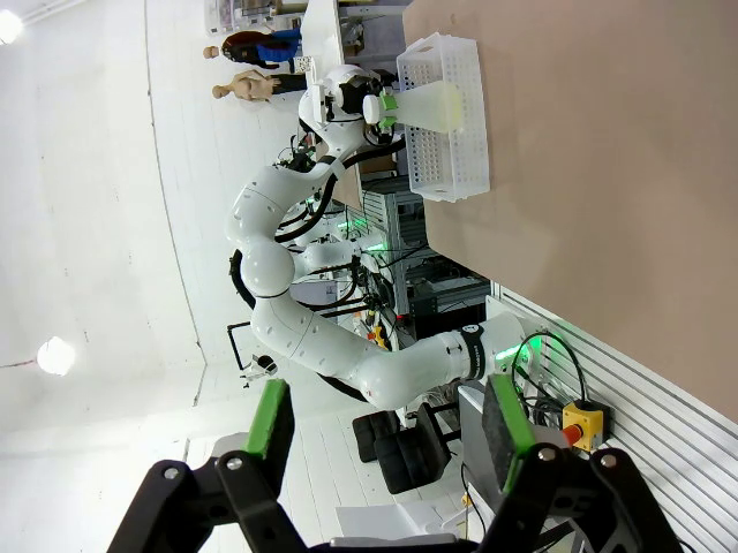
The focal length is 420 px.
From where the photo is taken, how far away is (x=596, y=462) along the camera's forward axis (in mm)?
87

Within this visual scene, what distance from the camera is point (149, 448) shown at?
3.031 meters

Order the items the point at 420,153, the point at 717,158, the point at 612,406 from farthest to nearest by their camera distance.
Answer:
the point at 420,153, the point at 612,406, the point at 717,158

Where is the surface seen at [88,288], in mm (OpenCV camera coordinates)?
(-2832, 67, 3490)

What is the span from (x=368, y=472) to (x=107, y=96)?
401.2 centimetres

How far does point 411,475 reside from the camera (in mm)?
2563

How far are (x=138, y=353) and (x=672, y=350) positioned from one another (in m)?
4.463

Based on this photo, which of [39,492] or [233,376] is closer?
[39,492]

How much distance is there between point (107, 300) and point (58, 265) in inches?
25.75

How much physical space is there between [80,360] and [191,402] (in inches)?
56.72

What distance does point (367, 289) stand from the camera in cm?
243.5

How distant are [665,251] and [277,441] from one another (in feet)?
1.386

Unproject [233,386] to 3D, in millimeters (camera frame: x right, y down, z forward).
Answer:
(-1348, 1018, 3814)

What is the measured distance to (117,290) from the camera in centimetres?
359.3

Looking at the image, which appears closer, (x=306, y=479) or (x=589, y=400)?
(x=589, y=400)

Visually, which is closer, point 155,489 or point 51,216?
point 155,489

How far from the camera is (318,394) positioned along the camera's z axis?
3.707m

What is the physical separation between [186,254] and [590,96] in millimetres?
3889

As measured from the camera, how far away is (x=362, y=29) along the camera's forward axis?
340.8cm

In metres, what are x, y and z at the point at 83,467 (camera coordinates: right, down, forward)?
(-2.507, 1.611, 2.749)

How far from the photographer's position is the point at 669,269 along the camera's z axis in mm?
358

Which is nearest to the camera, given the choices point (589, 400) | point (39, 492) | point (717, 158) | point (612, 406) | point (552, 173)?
point (717, 158)

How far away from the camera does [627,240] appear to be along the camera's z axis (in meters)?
0.411
